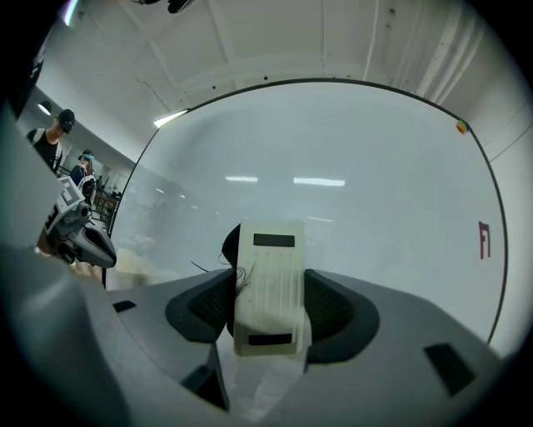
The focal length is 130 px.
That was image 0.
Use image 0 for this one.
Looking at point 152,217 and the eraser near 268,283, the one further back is point 152,217.
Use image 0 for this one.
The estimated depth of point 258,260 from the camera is 8.8 cm.
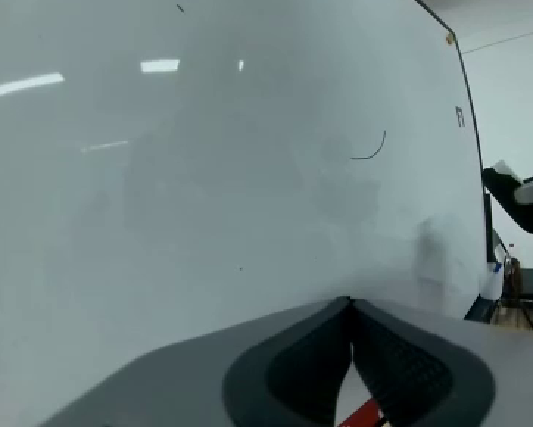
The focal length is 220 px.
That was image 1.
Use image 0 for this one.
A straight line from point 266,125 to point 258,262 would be 22.0 cm long.
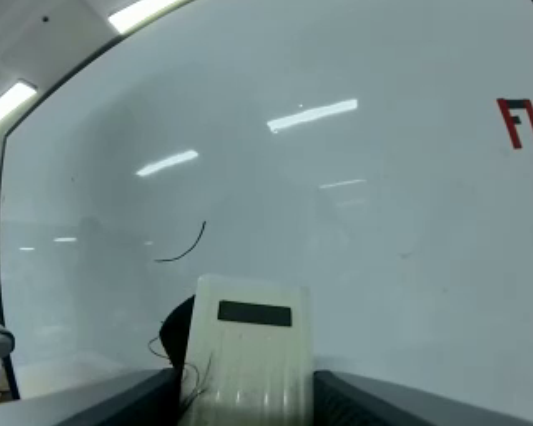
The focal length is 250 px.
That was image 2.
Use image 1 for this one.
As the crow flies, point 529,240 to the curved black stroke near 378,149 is 179.9 cm.
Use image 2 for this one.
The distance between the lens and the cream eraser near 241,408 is 7.4 cm.
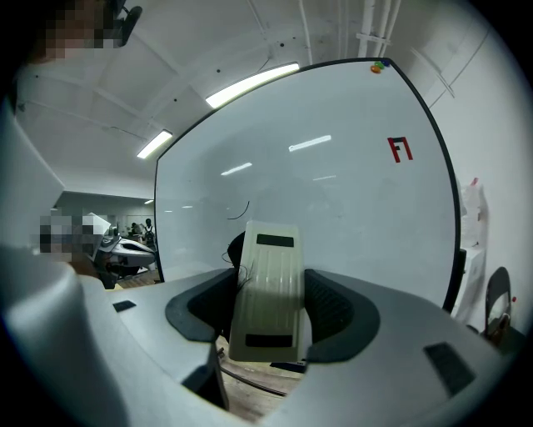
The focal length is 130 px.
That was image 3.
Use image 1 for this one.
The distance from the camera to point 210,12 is 18.3 cm.
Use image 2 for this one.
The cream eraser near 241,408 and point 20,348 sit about 72.7 cm from each other.
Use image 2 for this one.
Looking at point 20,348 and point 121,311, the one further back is point 20,348.
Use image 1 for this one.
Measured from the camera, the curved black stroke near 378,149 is 27.9 cm away.
